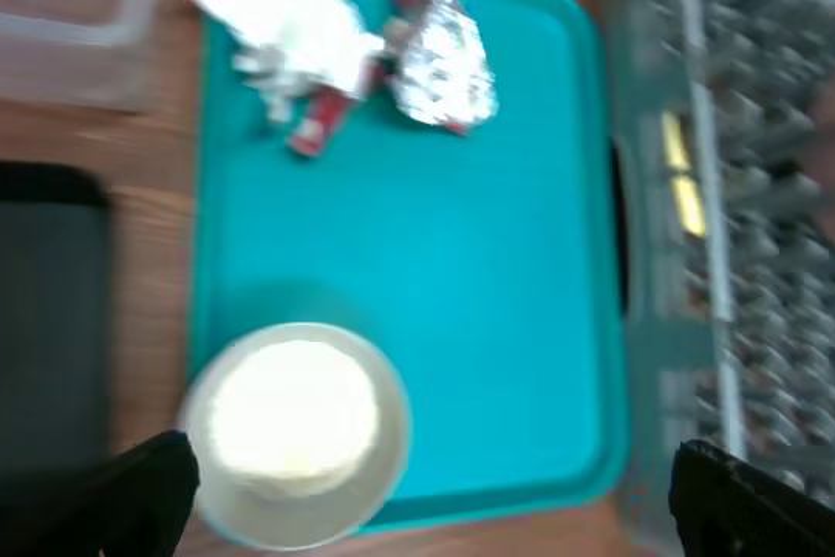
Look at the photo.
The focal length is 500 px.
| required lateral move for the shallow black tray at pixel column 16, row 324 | left |
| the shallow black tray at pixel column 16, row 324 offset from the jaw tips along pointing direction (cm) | 17 |
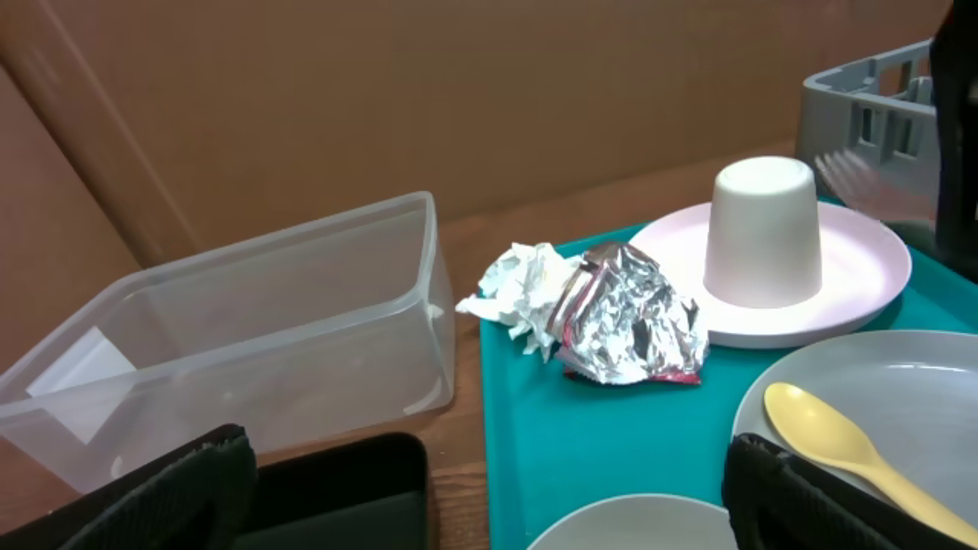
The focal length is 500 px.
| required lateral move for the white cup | right |
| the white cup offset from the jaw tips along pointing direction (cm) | 22 |
